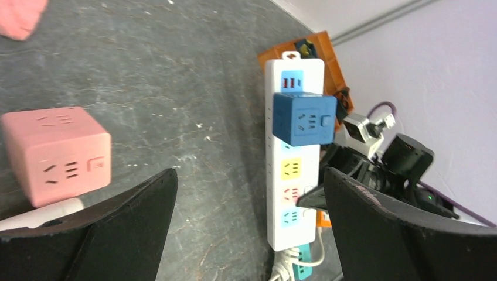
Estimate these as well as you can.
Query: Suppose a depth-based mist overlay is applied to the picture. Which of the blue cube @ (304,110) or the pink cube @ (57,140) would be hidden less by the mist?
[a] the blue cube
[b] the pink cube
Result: b
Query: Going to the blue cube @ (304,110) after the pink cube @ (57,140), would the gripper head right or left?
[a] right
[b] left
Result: a
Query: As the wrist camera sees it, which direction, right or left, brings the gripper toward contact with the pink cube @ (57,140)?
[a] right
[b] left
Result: b
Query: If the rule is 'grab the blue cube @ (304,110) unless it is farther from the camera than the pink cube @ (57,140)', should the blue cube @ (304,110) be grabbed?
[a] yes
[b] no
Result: b
